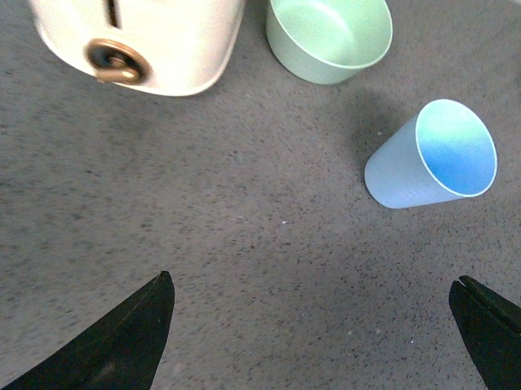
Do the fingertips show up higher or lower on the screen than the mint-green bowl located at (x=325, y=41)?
lower
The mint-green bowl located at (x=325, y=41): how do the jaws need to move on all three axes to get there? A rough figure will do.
39 mm right, then 46 mm up, then 305 mm forward
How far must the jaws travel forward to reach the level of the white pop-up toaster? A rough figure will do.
147 mm
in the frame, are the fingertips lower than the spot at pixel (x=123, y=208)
yes
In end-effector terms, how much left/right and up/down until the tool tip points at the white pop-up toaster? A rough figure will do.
79 mm left, then 53 mm up
